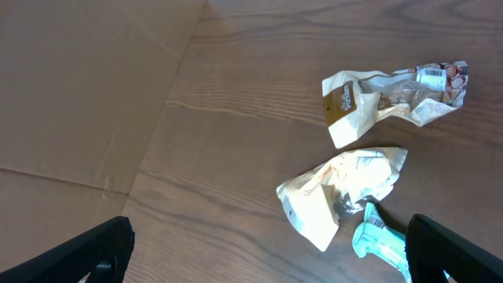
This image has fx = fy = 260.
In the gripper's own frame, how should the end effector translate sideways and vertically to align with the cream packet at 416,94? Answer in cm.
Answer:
24.5 centimeters right; 3.1 centimeters down
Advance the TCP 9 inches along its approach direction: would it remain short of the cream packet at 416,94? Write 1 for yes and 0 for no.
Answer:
1
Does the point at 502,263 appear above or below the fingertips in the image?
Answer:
below
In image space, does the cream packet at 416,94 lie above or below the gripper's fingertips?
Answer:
above
